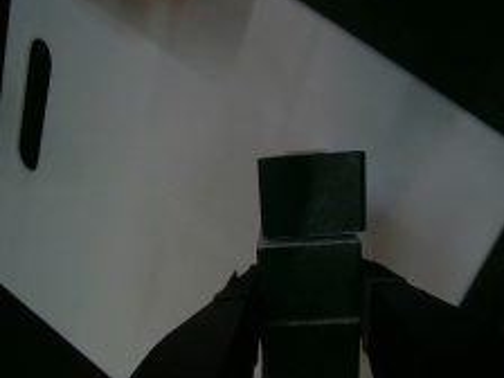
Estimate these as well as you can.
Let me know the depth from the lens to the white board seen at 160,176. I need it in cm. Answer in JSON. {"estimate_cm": 26.9}
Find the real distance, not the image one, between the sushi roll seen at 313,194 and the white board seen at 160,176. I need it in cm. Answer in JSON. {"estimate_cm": 18.5}
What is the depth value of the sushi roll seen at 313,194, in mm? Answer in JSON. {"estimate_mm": 120}
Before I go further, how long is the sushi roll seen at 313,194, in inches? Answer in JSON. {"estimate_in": 1.4}
